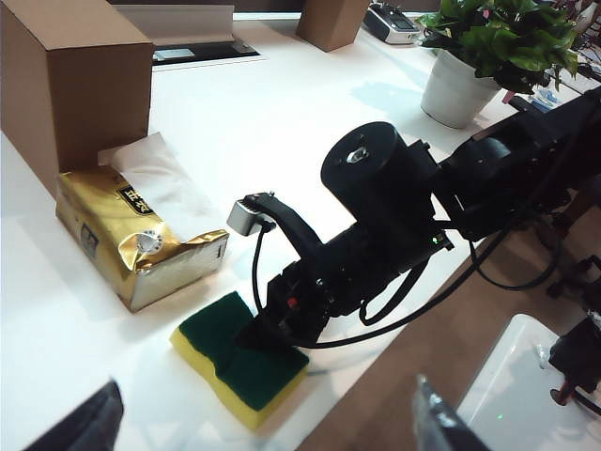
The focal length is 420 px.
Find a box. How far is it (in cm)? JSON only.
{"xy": [329, 23], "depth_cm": 98.2}
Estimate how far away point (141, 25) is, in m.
0.743
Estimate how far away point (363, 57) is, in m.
1.078
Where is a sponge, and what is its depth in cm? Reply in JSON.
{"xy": [251, 381], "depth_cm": 34.1}
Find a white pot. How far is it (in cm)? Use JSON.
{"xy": [455, 96], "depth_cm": 87.6}
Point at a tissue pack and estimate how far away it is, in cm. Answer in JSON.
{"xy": [128, 241], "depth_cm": 36.3}
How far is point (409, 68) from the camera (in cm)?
114.3
